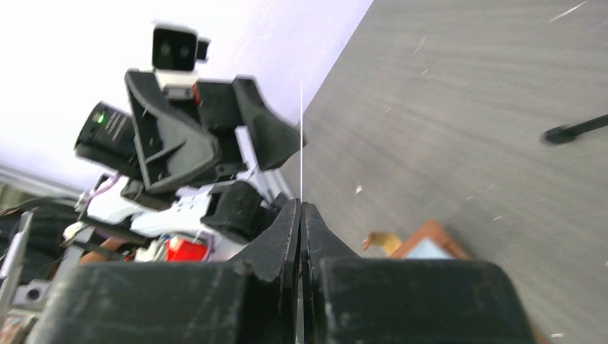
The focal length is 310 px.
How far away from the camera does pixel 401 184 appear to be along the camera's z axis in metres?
0.383

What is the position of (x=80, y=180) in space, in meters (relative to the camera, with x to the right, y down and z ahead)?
(-0.516, 0.016, 0.704)

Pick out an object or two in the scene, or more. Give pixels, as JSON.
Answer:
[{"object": "card", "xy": [301, 136]}]

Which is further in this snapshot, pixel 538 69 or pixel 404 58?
pixel 404 58

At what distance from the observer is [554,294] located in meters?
0.221

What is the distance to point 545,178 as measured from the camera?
256 mm

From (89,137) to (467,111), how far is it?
1.293ft

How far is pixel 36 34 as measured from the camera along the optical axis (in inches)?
22.36

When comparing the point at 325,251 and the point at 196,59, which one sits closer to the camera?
the point at 325,251

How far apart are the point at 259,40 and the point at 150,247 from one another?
1081 millimetres

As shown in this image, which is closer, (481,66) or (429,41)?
(481,66)

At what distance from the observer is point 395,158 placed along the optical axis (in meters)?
0.410

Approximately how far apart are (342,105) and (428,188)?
0.928 ft

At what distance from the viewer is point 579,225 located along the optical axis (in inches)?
8.87

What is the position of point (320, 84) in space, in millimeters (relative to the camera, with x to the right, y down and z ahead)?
(34, -199, 700)

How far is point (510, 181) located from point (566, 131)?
0.058 metres

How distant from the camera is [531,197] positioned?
258 mm

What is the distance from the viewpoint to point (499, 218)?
0.272 meters
